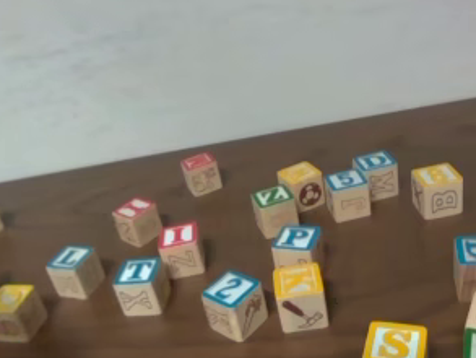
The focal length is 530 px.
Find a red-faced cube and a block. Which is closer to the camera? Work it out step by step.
Red-faced cube: pixel (181, 249), depth ~ 40.1 cm
Block: pixel (397, 340), depth ~ 27.4 cm
Comparison: 27.4 < 40.1
Answer: block
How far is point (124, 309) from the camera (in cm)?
38.4
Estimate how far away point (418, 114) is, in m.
0.57
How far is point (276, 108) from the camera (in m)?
0.60
